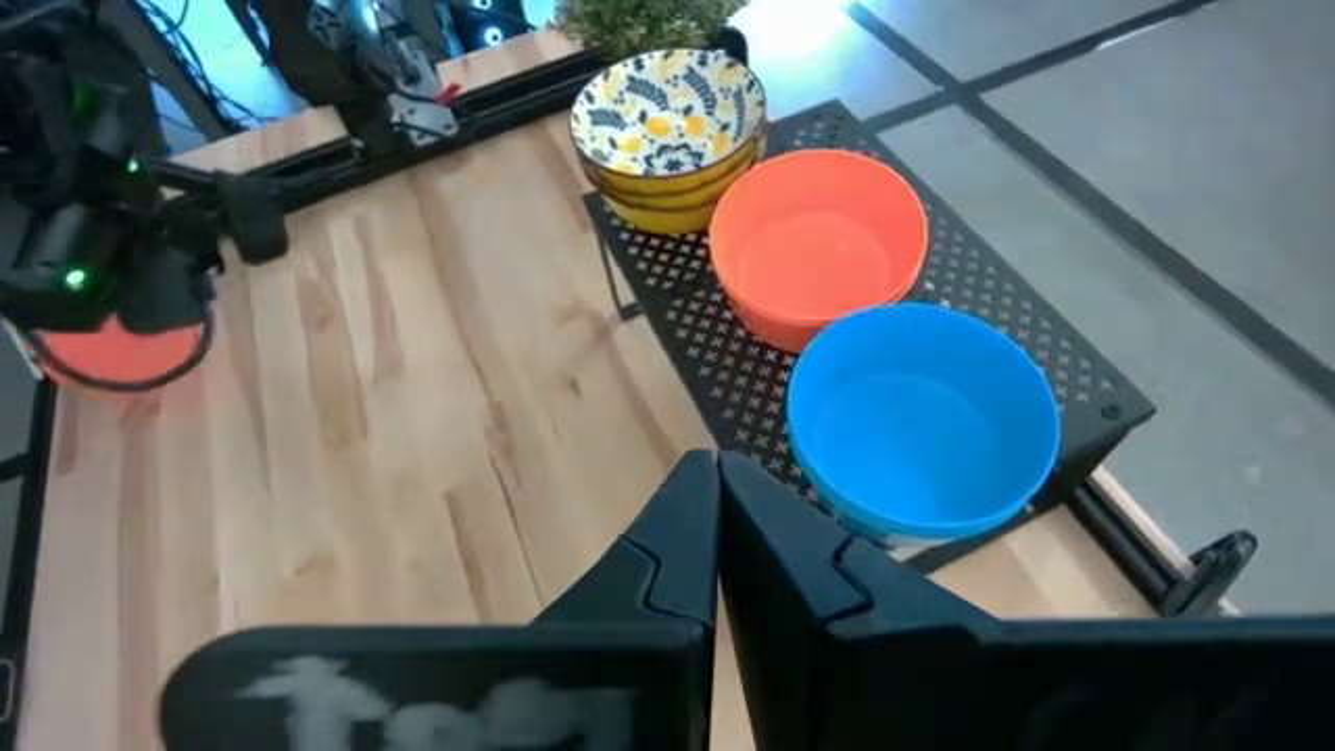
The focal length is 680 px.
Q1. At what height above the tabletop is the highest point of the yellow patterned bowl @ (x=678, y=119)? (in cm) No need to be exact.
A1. Around 21 cm.

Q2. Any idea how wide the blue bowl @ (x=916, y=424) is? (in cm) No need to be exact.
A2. Around 12 cm.

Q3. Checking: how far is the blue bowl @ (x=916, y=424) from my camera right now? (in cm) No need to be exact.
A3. Around 35 cm.

